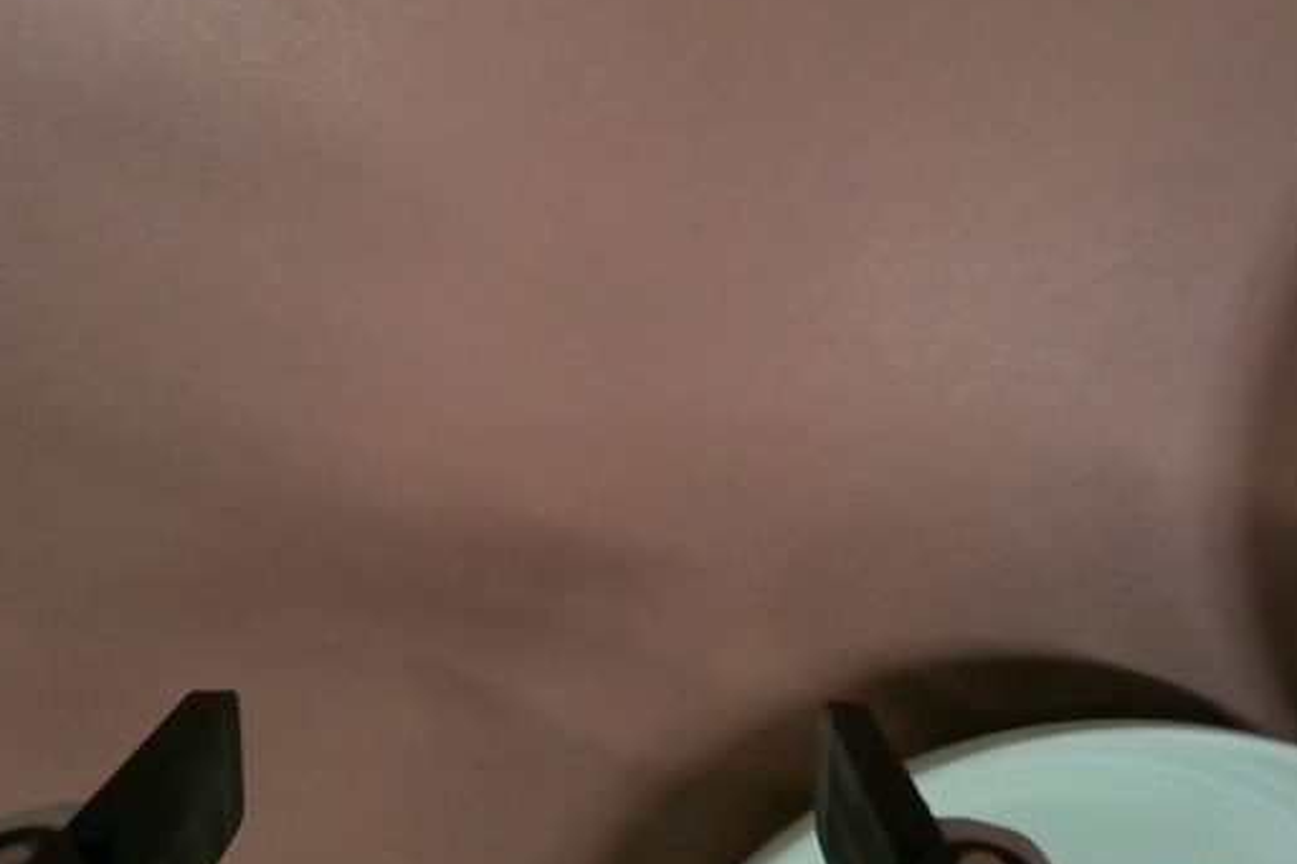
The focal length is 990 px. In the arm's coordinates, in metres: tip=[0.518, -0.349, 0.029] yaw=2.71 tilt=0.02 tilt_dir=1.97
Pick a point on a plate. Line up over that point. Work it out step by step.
Plate: at (1128, 806)
Going straight down, the gripper lands at: (539, 660)
Gap right in the image: about 0.120 m
Gap up in the image: about -0.032 m
Image right, in the arm's axes = (cos(yaw), sin(yaw)) = (cos(2.71), sin(2.71)) = (-0.908, 0.418)
Image up, in the arm's axes = (-sin(yaw), cos(yaw)) = (-0.418, -0.908)
Move = gap right * image right + gap up * image up = 0.120 * (-0.908, 0.418) + (-0.032) * (-0.418, -0.908) = (-0.096, 0.079) m
New position = tip + move = (0.518, -0.349) + (-0.096, 0.079) = (0.422, -0.270) m
Distance to move = sqrt((-0.096)^2 + 0.079^2) = 0.124 m
Already lined up (within 0.02 m)? 0.124 >= 0.02, so no
